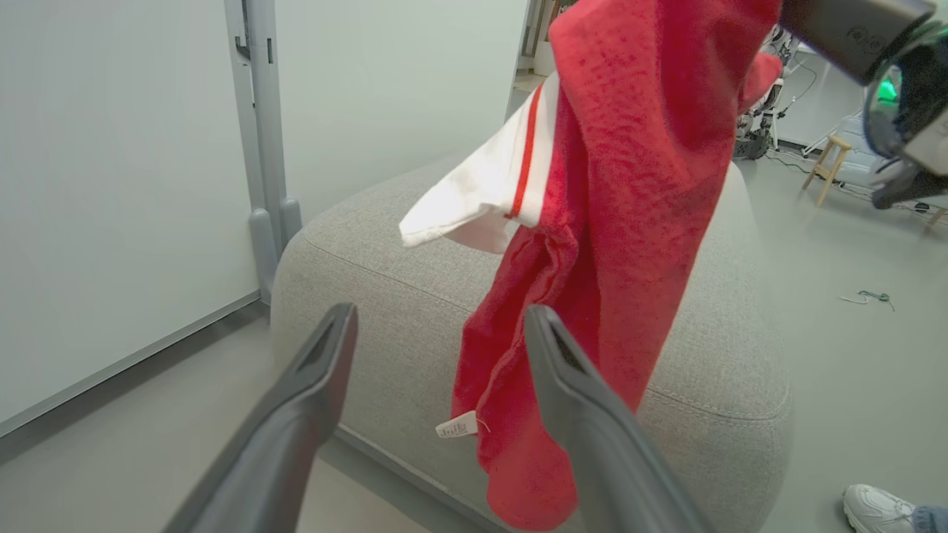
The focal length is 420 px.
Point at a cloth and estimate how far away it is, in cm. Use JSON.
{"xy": [602, 165], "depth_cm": 15.0}
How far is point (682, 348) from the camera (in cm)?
34.9
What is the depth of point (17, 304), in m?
0.48
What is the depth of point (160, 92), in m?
0.53
